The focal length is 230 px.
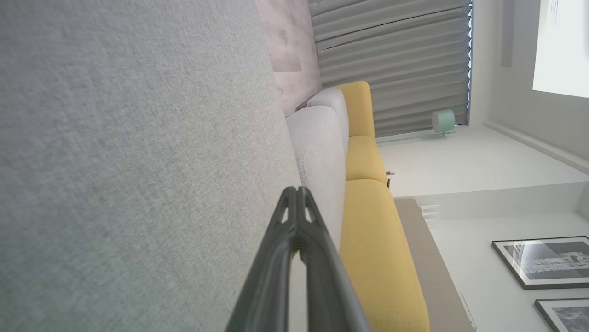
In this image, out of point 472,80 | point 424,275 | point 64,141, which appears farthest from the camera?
point 472,80

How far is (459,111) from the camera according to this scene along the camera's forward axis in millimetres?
3183

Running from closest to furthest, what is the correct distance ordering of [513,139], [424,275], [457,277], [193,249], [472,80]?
1. [193,249]
2. [424,275]
3. [457,277]
4. [513,139]
5. [472,80]

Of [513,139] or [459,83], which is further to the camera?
[459,83]

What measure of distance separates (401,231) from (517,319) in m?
0.779

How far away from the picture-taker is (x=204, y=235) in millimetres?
170

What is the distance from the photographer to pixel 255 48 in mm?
300

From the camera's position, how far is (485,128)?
116.18 inches

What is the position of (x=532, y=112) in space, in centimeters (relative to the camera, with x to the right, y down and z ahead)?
(259.4, -68.7, 232.0)

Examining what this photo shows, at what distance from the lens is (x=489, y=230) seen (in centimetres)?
169.8

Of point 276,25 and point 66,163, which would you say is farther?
point 276,25

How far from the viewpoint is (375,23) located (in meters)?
2.949

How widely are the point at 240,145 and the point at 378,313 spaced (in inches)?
32.07

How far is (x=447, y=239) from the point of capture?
1.726m

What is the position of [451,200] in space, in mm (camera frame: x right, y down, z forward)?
(1294, 203, 1825)

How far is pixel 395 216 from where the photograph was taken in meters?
1.297

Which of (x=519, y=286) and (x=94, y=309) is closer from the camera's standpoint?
(x=94, y=309)

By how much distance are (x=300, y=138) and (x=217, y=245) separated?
1.887ft

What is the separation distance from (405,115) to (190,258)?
3.777m

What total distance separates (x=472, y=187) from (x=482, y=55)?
7.101ft

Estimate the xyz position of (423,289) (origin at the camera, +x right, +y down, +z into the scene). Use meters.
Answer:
(0.659, 0.584, 1.127)

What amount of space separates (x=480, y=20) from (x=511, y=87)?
92.5cm

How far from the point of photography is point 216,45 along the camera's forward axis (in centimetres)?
21.1
